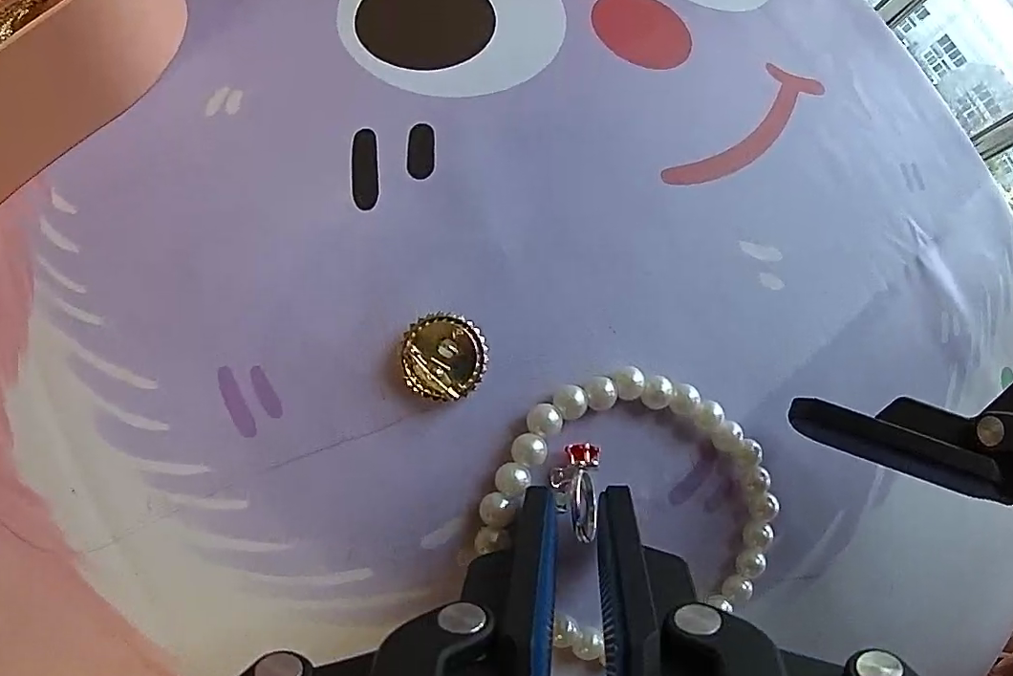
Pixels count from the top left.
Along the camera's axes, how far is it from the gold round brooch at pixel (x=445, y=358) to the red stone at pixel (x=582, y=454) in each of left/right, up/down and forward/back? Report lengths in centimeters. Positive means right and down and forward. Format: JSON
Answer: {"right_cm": 3.0, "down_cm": 2.2, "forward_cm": 0.6}
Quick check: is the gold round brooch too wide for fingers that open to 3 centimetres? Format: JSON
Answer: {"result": false}
